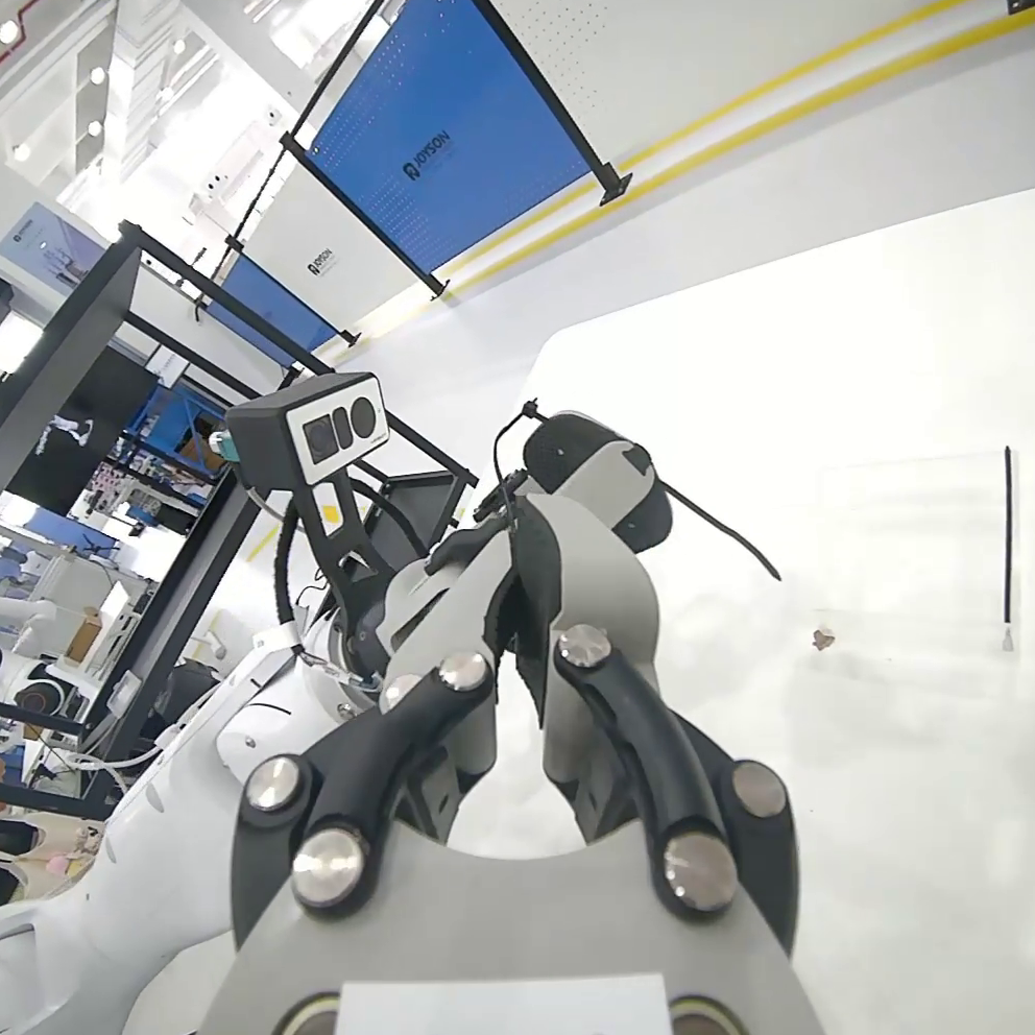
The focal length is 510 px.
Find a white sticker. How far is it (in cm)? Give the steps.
Location: (620, 1014)
Opposite edges: (340, 1014), (668, 1014)
Span in pixels = 668 − 340 = 328 px
Real span ≈ 3.1 cm
Depth = focal length × real span / span in pixels = 510 × 3.1 / 328 = 4.8 cm
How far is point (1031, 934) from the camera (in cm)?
18.2
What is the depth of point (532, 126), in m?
2.362
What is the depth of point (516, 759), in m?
0.400
